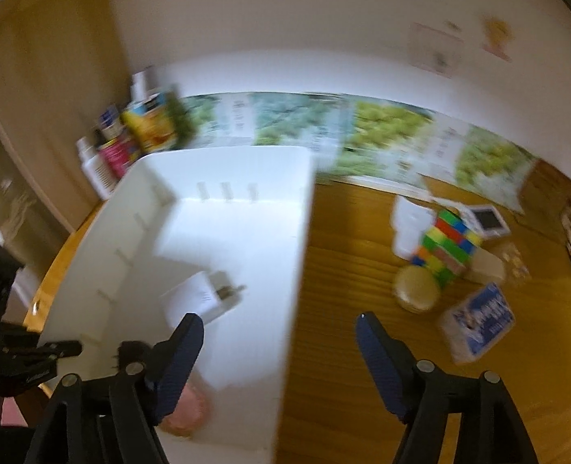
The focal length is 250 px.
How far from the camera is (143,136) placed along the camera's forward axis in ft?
1.322

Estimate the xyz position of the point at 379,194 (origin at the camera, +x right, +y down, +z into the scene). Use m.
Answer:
(0.138, -0.055, 0.346)

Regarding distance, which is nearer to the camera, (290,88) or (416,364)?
(416,364)

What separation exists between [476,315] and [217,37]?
525 millimetres

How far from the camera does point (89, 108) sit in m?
0.319

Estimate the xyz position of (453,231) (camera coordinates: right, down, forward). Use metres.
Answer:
(0.184, -0.004, 0.230)

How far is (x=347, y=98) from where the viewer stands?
0.351 metres

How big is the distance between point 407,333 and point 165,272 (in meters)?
0.291

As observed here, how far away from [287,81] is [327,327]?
36.4cm

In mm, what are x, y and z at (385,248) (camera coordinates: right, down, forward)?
(121, 19, 288)

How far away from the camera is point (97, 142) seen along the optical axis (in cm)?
33.9

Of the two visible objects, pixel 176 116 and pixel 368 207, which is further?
pixel 176 116

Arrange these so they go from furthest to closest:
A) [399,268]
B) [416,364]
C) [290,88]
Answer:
[290,88]
[399,268]
[416,364]

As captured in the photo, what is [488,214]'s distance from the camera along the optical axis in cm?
28.1

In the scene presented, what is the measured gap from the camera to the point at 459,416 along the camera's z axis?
0.155 metres

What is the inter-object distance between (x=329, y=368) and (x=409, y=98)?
1.253 feet

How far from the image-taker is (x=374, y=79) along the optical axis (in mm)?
312

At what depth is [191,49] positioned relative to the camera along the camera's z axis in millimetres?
337

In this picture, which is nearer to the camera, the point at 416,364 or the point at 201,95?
the point at 416,364

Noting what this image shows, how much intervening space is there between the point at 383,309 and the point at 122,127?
49.7 centimetres

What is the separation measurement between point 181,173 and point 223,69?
20.8 centimetres

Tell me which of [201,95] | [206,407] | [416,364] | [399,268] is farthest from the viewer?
[201,95]

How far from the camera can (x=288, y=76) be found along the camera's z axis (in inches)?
13.79
